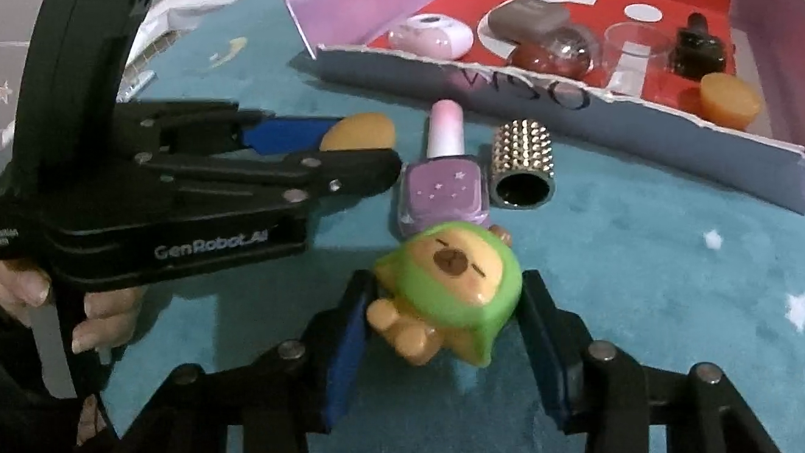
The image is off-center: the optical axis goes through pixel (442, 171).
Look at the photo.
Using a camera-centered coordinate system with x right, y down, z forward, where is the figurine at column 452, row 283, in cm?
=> 0.2, 2.7, 10.0
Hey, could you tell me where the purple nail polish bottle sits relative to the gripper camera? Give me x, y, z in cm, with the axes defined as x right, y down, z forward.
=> 0.0, 0.1, 14.3
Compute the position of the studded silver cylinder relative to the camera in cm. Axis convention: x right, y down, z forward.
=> 3.7, 0.1, 15.3
